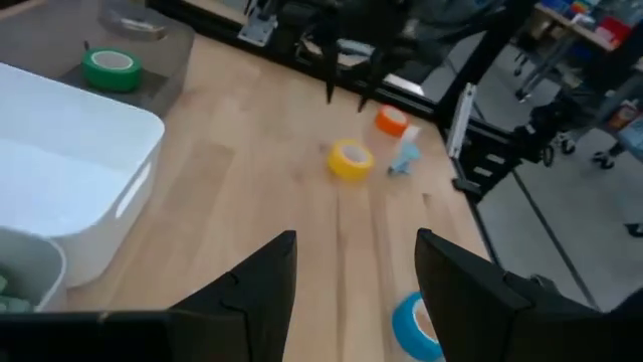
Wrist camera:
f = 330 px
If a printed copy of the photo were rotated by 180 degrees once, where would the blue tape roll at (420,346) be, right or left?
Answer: Left.
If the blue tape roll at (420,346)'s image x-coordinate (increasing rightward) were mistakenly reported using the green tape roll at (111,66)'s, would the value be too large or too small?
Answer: Too small.
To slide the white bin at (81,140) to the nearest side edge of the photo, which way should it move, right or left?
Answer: Left.
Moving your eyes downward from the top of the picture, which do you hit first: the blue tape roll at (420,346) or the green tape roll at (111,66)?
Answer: The green tape roll.
